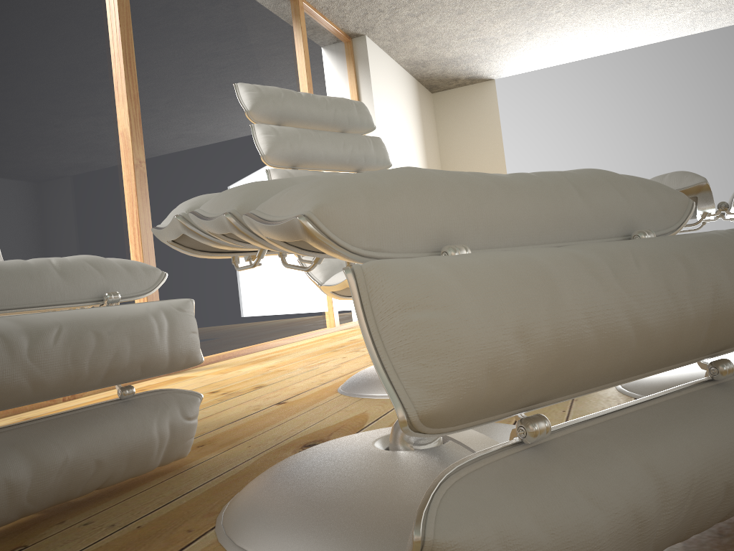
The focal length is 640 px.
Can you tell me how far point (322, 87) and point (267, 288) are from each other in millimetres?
1877

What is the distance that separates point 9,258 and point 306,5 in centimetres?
326

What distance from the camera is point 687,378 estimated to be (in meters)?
1.22

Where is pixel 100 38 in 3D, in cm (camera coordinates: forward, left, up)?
(272, 114, 93)

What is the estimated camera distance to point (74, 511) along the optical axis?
0.95m

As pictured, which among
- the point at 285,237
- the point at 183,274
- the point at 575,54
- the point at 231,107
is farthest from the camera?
the point at 575,54

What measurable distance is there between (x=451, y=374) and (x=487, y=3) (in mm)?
5271

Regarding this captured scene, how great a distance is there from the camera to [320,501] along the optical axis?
73 cm

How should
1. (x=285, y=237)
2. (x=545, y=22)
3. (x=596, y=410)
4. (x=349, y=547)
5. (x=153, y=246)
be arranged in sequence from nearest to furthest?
(x=285, y=237) < (x=349, y=547) < (x=596, y=410) < (x=153, y=246) < (x=545, y=22)

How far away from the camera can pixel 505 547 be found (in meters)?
0.42

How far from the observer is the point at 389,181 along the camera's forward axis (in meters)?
0.57

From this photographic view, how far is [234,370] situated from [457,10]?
3786 mm

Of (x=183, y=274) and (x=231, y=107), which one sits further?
(x=231, y=107)

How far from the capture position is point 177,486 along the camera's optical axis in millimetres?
1020

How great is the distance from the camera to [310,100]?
2124mm

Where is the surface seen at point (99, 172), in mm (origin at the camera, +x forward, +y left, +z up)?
(2612, 1100, 344)

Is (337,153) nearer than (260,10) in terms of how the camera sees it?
Yes

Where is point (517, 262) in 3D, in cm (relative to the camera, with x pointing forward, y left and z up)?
(48, -11, 0)

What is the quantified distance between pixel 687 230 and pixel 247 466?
1.15 meters

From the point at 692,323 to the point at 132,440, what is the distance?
2.70ft

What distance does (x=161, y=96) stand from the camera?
10.0ft

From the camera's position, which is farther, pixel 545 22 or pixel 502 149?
pixel 502 149

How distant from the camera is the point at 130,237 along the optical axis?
2.73 m
